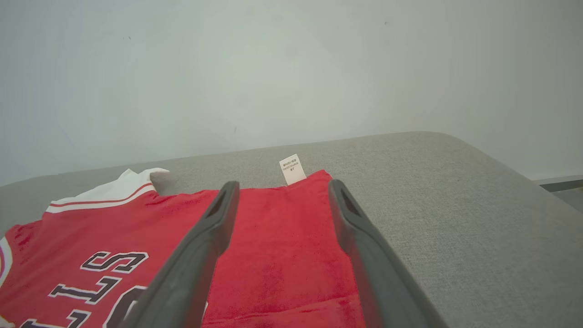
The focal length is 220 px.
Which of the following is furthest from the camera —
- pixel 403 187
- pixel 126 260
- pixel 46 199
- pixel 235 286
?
pixel 46 199

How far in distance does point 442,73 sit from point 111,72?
0.796m

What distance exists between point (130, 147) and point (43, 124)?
9.40 inches

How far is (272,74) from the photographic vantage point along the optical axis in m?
0.532

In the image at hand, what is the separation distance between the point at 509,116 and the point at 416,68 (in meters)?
0.312

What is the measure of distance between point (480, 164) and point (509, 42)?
42.0 centimetres

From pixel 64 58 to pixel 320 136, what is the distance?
650mm

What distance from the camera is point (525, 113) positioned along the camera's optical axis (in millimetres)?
585

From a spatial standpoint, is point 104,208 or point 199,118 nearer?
point 104,208

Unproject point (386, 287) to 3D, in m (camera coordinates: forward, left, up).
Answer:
(0.060, -0.025, -0.029)

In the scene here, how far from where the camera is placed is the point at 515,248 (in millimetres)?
197

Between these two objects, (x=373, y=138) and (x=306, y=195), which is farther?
(x=373, y=138)

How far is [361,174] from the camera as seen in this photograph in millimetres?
313

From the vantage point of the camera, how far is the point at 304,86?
0.546 m

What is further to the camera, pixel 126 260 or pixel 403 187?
pixel 403 187

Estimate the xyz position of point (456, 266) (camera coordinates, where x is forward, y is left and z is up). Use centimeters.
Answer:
(18.8, -13.9, -7.3)

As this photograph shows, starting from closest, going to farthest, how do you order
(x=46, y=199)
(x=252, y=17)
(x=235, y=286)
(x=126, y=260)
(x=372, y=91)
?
(x=235, y=286) → (x=126, y=260) → (x=46, y=199) → (x=252, y=17) → (x=372, y=91)

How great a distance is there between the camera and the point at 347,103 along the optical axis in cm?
56.6

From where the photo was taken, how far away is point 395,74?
535 millimetres

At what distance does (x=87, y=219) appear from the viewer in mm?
279

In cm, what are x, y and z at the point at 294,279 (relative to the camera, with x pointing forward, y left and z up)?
(18.7, -0.1, -8.2)

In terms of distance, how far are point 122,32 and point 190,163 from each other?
0.366m

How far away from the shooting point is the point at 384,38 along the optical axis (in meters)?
0.500
